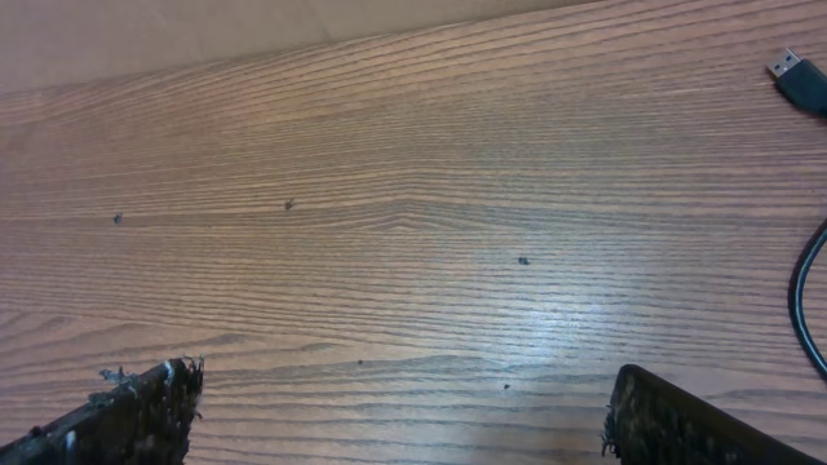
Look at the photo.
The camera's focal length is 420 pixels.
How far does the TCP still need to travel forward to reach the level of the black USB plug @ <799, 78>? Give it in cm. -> approximately 18.4cm
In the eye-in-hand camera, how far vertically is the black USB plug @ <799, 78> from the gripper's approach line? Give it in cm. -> up 5.2cm
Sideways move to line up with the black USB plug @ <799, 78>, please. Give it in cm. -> right 22.3cm
